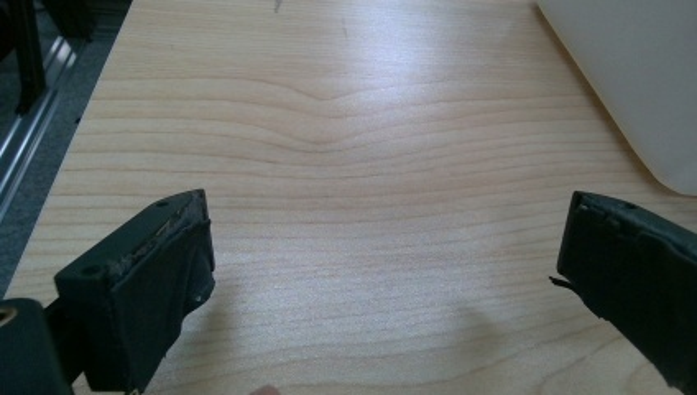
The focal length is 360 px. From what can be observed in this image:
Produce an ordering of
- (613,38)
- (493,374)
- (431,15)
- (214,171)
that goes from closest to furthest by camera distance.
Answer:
(493,374) → (214,171) → (613,38) → (431,15)

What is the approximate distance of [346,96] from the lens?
0.473ft

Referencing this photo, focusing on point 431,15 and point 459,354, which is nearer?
point 459,354

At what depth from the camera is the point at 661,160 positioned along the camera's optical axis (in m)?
0.132

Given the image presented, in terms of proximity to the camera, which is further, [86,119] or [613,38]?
[613,38]

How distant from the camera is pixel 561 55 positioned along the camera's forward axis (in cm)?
18.5

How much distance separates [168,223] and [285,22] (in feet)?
0.444

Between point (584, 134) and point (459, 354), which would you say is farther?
point (584, 134)

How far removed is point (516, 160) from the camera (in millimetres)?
137

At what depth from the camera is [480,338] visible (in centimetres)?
9.6

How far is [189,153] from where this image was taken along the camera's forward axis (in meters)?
0.118

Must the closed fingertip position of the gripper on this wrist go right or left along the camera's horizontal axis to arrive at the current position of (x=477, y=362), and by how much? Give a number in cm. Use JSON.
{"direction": "right", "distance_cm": 2.4}

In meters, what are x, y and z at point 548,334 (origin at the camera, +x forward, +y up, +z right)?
(0.099, -0.039, 0.057)

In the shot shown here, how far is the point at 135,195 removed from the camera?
10.7cm

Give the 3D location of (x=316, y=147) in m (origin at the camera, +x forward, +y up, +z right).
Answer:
(0.127, 0.018, -0.011)

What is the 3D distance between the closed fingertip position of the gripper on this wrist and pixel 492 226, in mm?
38

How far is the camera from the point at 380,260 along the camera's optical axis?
10.6 cm

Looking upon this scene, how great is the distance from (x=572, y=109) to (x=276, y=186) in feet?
0.452

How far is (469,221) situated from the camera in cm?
11.8

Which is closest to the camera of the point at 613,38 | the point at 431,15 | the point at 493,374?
the point at 493,374

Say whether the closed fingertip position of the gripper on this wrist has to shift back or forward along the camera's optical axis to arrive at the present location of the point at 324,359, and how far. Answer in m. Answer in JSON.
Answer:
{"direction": "back", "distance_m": 0.024}

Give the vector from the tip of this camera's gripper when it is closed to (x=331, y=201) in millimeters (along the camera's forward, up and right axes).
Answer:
(3, 5, -16)

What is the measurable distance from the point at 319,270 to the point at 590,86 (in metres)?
0.164

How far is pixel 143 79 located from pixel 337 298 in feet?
0.364

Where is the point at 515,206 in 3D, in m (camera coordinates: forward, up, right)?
(0.124, -0.003, 0.059)

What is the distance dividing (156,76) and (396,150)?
97mm

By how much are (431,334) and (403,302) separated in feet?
0.036
